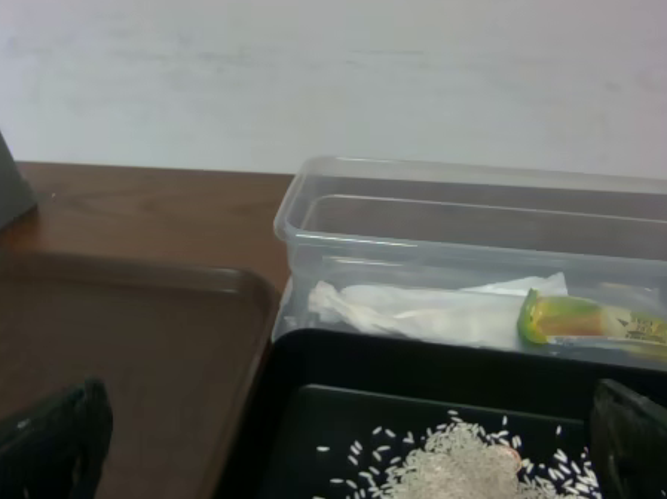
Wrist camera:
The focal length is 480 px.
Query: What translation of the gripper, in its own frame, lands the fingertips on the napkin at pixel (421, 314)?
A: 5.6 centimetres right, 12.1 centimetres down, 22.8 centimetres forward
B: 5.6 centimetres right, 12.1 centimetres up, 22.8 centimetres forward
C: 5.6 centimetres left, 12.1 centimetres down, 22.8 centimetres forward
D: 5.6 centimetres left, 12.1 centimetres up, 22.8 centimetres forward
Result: A
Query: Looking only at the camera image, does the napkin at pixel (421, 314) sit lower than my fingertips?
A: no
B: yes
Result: A
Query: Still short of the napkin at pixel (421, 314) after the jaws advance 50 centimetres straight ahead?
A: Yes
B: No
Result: B
